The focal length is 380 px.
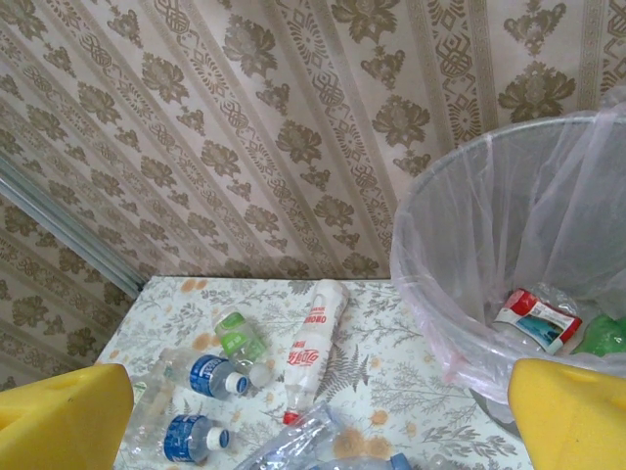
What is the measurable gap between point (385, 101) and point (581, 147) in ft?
0.672

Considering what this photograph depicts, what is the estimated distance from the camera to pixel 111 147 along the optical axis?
2.080ft

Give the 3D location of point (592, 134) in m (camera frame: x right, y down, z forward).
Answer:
(0.264, -0.095, 0.361)

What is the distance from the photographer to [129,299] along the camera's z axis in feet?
3.292

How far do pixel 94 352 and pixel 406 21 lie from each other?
3.148ft

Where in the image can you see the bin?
(440, 284)

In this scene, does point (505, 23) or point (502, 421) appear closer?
point (505, 23)

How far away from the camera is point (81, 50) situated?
499mm

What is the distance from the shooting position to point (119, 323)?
975mm

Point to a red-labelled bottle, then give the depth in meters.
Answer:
[536,318], 0.490 meters

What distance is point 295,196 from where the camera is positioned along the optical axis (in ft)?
1.984

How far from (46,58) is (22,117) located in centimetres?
16.7

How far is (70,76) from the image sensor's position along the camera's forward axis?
1.773 feet

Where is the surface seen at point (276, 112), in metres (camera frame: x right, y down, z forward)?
(-0.051, -0.158, 0.492)

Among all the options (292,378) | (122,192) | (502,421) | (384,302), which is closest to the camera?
(502,421)

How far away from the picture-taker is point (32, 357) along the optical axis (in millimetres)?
796

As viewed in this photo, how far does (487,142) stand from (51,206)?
2.832ft

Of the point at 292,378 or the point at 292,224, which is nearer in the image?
the point at 292,378

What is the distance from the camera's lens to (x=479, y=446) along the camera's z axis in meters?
0.456
